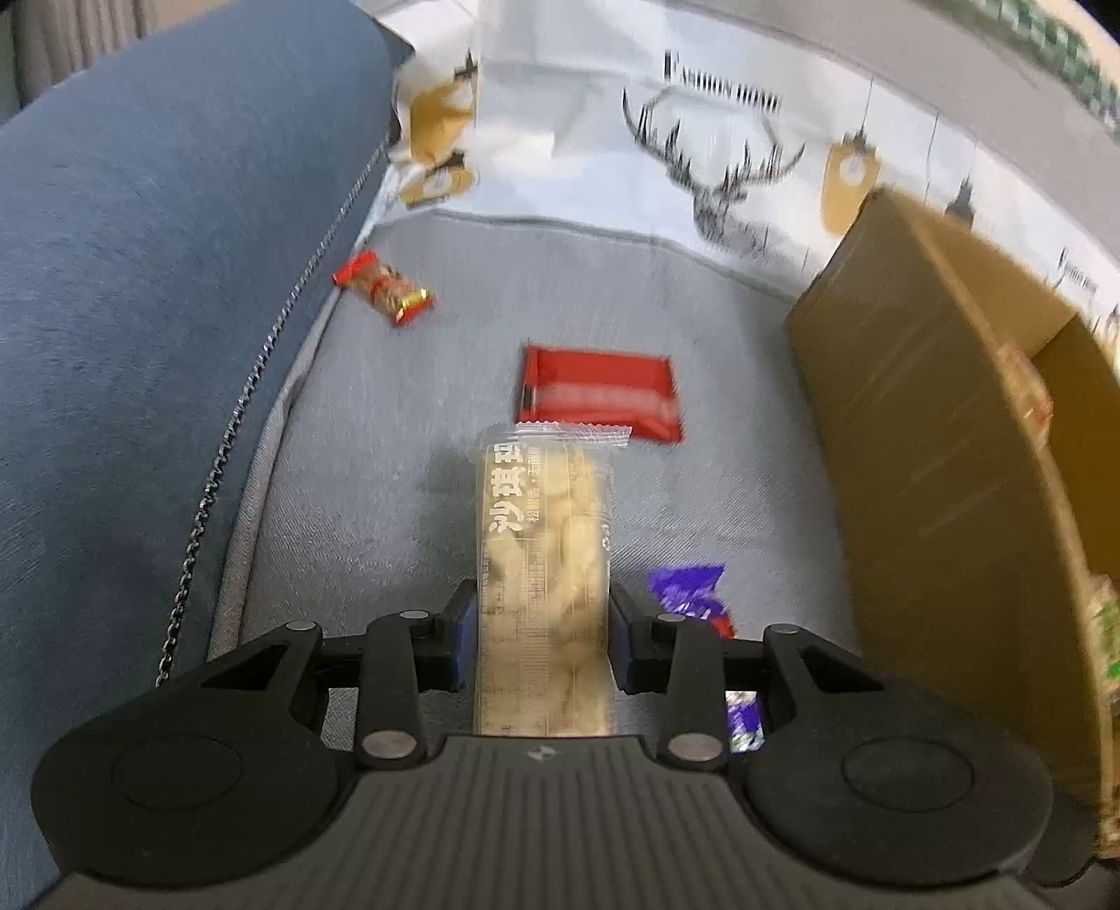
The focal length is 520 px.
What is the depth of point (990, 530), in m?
0.151
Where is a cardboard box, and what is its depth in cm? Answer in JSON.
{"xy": [978, 535], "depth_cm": 15.7}
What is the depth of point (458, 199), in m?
0.329
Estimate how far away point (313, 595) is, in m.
0.194
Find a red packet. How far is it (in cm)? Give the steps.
Pixel: (569, 386)
Edges: (523, 380), (677, 401)
Apparent size = √((677 - 523)² + (401 - 380)²) = 155 px
Actual size ≈ 8.0 cm
Distance from the camera = focal length · actual size / apparent size = 520 · 8.0 / 155 = 26.8 cm
